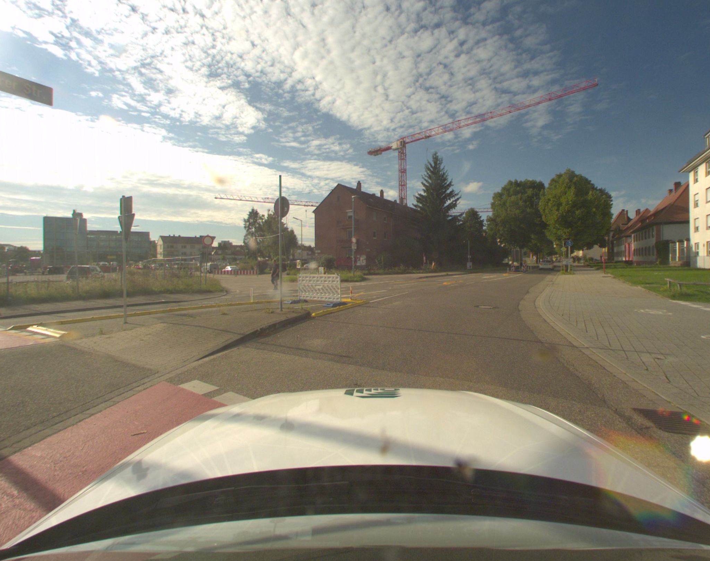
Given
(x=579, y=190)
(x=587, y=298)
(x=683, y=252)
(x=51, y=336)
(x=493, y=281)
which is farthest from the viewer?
(x=683, y=252)

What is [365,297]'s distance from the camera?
14550 millimetres

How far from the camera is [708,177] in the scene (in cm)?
3275

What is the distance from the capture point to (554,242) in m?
37.0

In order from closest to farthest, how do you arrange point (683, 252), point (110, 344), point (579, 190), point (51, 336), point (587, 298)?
point (110, 344), point (51, 336), point (587, 298), point (579, 190), point (683, 252)

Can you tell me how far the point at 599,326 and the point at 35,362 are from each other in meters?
10.7

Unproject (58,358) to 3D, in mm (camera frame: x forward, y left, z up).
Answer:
(5725, 4768, -1218)

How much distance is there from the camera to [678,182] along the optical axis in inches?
2241

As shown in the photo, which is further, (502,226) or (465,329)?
(502,226)

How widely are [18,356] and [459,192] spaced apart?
5353 centimetres

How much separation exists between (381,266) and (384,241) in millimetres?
7898

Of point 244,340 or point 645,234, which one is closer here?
point 244,340

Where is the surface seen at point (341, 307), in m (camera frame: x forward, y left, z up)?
(10.95, 0.42, -0.83)

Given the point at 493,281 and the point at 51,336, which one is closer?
the point at 51,336

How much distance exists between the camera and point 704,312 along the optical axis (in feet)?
30.0

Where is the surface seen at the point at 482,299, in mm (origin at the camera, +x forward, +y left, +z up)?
(13567, -5202, -733)

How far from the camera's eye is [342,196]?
1960 inches

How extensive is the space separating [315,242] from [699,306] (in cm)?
4647

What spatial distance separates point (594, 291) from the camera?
53.5ft

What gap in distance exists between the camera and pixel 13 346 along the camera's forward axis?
21.6 feet

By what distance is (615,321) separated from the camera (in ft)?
26.9

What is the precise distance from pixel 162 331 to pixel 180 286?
11575mm

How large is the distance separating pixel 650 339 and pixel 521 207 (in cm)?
5918
